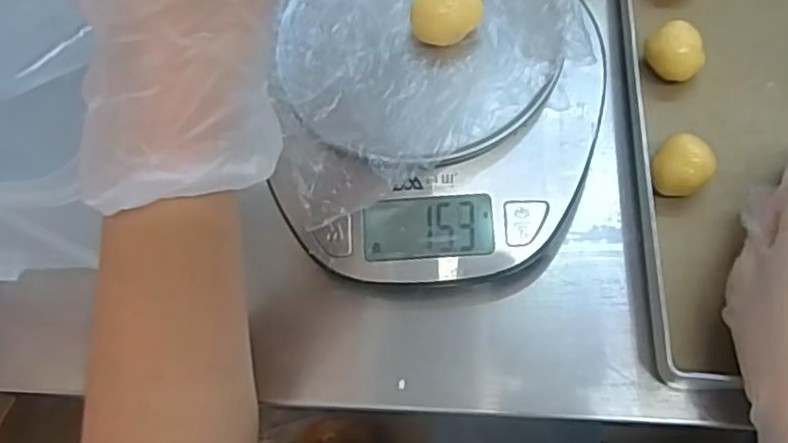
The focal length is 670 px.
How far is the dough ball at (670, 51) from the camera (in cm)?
32.6
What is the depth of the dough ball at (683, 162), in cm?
30.3
